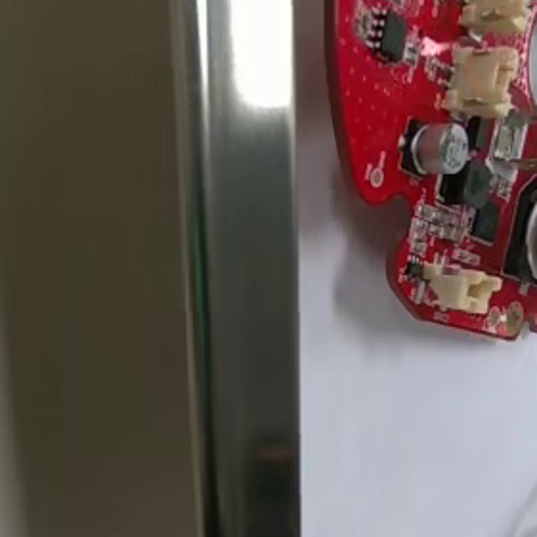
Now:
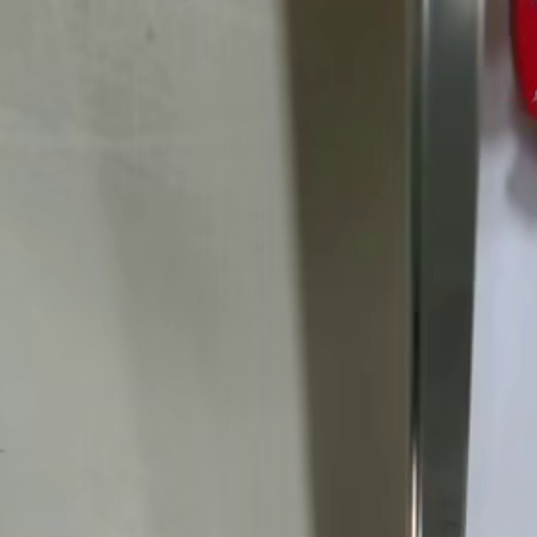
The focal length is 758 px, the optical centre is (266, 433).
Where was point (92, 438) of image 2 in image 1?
out of view
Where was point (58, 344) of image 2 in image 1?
out of view
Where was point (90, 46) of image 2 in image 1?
out of view
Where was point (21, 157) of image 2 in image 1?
out of view
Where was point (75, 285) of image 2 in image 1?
out of view
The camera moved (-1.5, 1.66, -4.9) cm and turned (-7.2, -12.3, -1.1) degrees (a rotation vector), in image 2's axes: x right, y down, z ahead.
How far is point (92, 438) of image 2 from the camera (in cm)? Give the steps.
In image 1: out of view, so can't triangulate
Depth by eye: about 14.3 cm
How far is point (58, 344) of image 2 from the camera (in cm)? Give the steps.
In image 1: out of view, so can't triangulate
Depth by eye: about 13.4 cm
